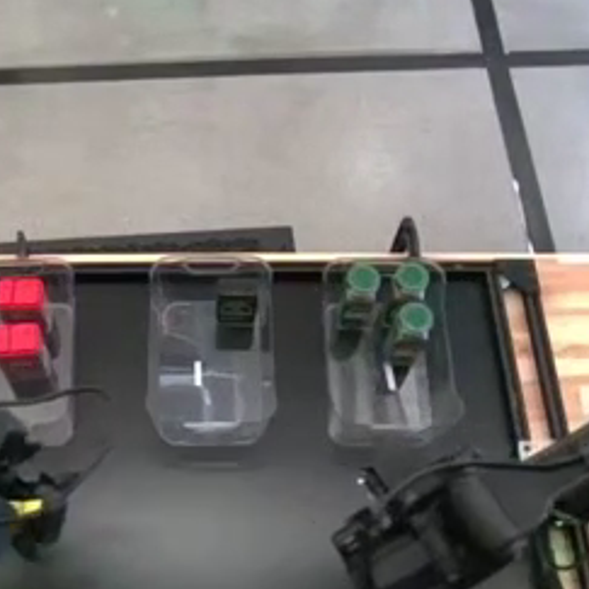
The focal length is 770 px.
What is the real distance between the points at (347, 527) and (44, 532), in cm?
30.7
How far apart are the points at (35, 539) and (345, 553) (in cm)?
31.3
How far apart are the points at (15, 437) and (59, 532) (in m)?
0.105
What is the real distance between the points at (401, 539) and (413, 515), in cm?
3.2
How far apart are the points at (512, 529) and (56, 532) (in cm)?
42.5
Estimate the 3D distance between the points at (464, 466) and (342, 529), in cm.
14.1
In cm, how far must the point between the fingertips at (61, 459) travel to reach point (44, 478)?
8.6
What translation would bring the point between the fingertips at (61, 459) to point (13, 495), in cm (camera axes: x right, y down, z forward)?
-3.4, 2.8, -9.0
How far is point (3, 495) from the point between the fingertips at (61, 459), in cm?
10.6
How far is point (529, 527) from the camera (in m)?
0.615
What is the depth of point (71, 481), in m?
0.849
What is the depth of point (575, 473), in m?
0.626
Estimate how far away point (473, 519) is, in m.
0.625
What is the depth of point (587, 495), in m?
0.879
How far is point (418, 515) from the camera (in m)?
0.685
